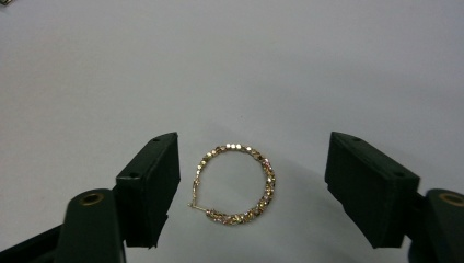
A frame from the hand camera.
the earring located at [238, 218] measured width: 4cm
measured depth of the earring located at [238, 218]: 12cm
